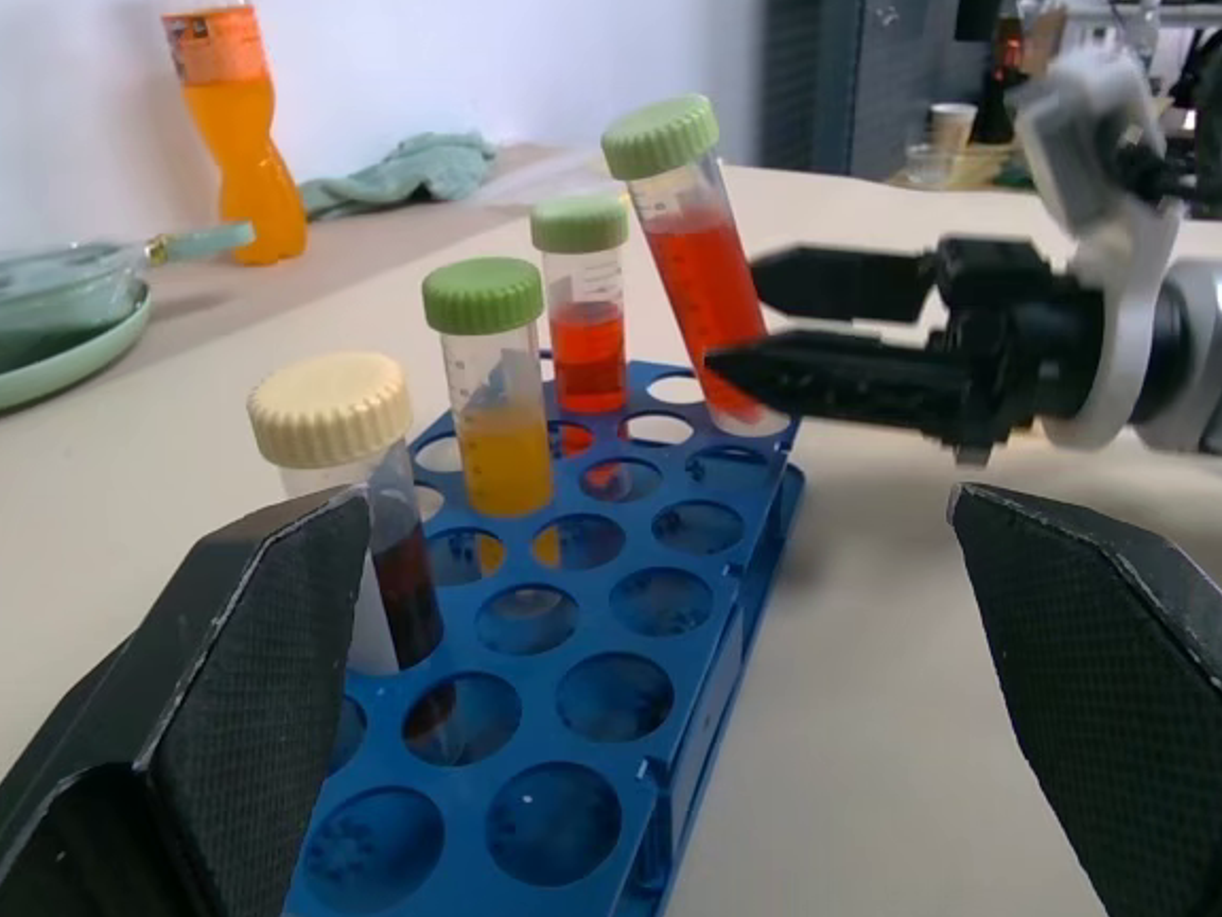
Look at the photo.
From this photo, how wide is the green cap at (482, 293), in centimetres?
3.3
